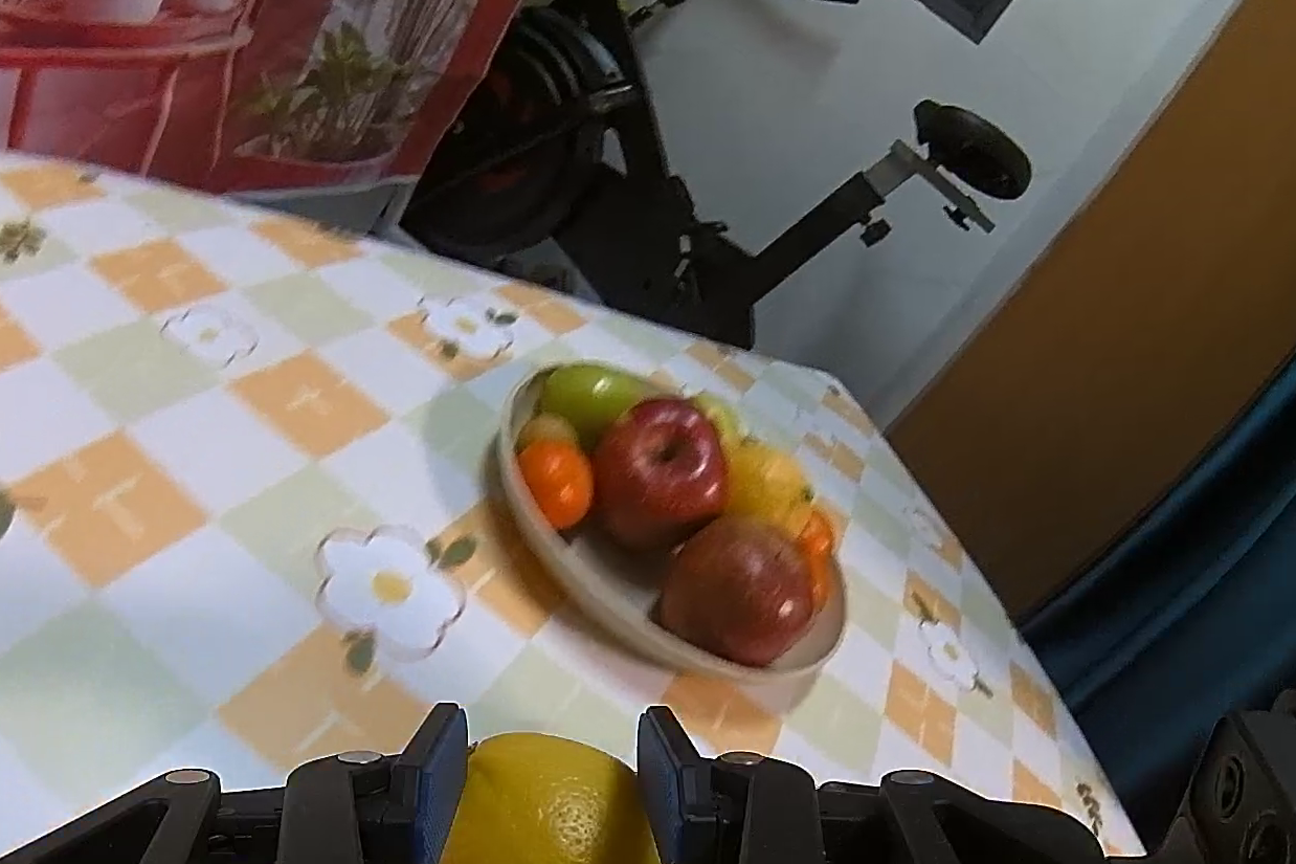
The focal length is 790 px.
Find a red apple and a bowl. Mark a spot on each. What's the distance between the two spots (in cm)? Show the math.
Red apple: at (662, 478), depth ≈ 32.1 cm
Bowl: at (604, 595), depth ≈ 29.7 cm
Offset across the image ≈ 5.3 cm
Depth offset = 32.1 - 29.7 = 2.4 cm
Straight-line distance = √(offset across the image² + depth offset²) = √(5.3² + 2.4²) = 5.8 cm
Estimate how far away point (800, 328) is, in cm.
146.9
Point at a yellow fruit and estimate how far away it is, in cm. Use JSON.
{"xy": [552, 856], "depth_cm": 14.1}
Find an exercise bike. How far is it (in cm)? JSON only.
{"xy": [522, 170], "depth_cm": 128.9}
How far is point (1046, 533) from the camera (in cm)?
85.6
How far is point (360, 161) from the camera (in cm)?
110.6
